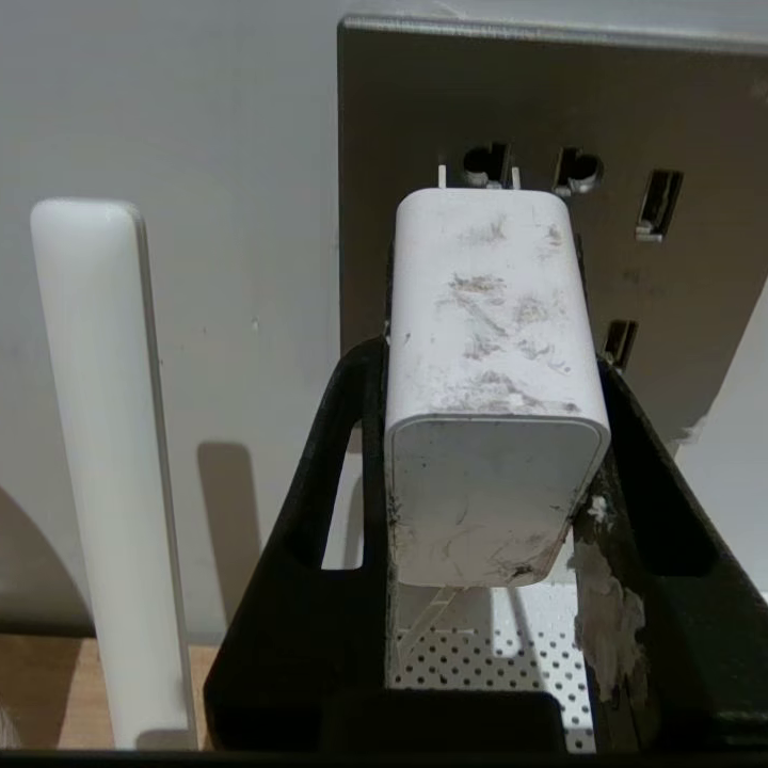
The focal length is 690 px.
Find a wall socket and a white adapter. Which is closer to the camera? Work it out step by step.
Wall socket: pixel (694, 115), depth ≈ 11.7 cm
White adapter: pixel (495, 412), depth ≈ 9.1 cm
Depths: 9.1 < 11.7
Closer to the camera: white adapter
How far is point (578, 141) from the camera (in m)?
0.12
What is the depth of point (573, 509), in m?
0.11
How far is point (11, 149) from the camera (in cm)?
13.3
